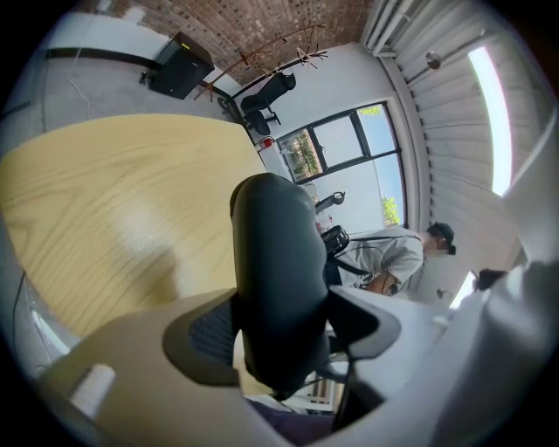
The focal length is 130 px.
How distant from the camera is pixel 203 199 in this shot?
18.6 centimetres

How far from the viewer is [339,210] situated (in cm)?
239.4

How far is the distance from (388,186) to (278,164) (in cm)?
206.7

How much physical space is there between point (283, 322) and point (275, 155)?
228.2 centimetres

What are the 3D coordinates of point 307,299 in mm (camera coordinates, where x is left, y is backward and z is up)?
(-15, -73, -47)

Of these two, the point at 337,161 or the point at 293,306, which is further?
the point at 337,161

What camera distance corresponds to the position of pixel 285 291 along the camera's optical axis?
0.230 feet

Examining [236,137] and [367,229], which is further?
[367,229]

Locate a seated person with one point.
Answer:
[393,258]

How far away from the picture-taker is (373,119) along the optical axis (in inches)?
62.38

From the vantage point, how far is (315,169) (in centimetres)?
220.8

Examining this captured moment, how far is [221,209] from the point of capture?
218 mm

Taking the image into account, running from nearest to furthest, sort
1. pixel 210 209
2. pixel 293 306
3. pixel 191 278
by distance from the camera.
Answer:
pixel 293 306 → pixel 191 278 → pixel 210 209

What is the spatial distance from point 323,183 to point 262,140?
127.2 centimetres

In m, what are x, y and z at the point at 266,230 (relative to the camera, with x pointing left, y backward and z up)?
(0.009, -0.073, -0.004)

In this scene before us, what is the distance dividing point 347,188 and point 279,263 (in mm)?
2520

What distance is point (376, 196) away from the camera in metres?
2.146

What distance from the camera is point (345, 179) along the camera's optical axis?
215.0cm
